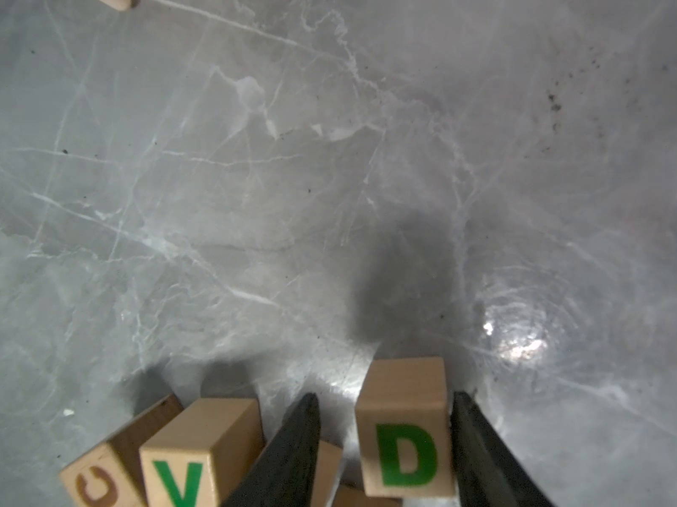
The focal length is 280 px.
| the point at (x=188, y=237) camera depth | 5 inches. |
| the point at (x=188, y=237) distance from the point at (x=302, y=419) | 4 inches. |
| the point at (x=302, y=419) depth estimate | 3 inches. |
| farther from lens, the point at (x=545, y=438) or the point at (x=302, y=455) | The point at (x=545, y=438). |
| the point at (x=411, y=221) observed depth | 4 inches. |
